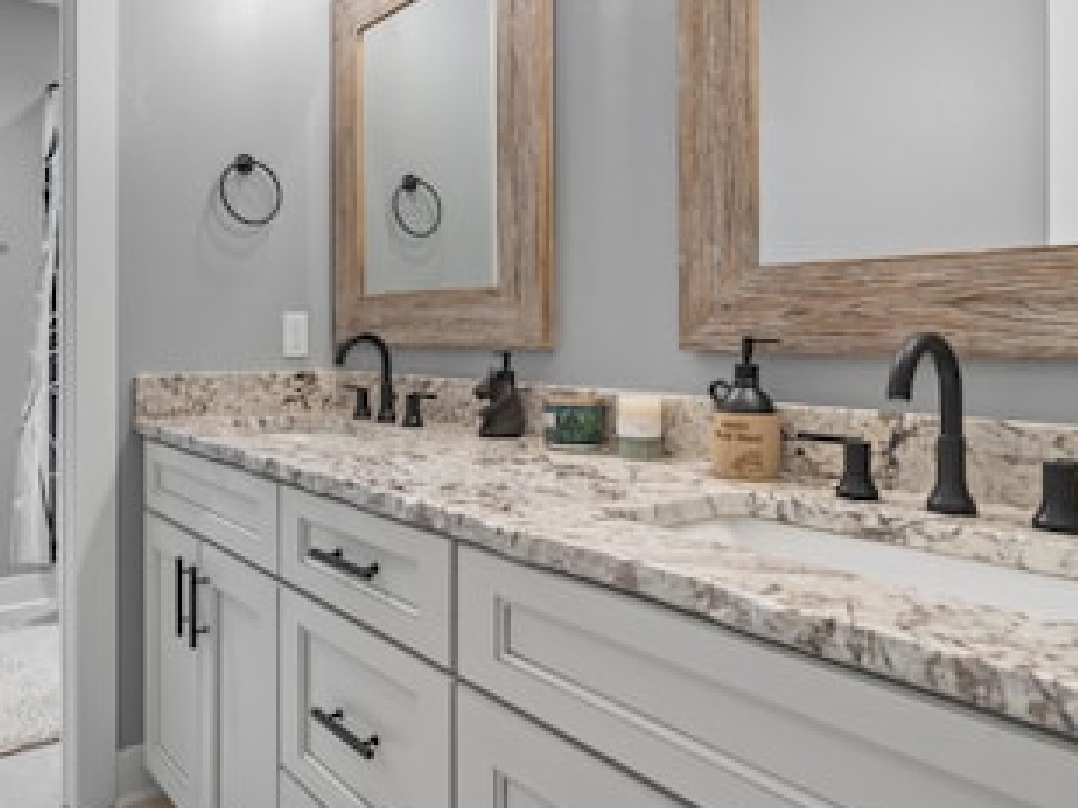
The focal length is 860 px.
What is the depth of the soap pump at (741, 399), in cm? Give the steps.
Opposite edges: (745, 335), (748, 481)
True size ~ 20.7 cm
Size in pixels = sqrt((748 - 745)**2 + (481 - 335)**2) = 146 px
Depth = focal length * true size / size in pixels = 860 * 20.7 / 146 = 121.9 cm
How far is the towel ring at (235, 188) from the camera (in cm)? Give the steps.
Opposite edges: (249, 153), (249, 229)
True size ~ 19.1 cm
Size in pixels = 229 - 153 = 76 px
Depth = focal length * true size / size in pixels = 860 * 19.1 / 76 = 216.1 cm
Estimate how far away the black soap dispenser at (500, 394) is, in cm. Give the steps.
Opposite edges: (502, 350), (507, 439)
True size ~ 17.3 cm
Size in pixels = sqrt((507 - 502)**2 + (439 - 350)**2) = 89 px
Depth = focal length * true size / size in pixels = 860 * 17.3 / 89 = 167.2 cm
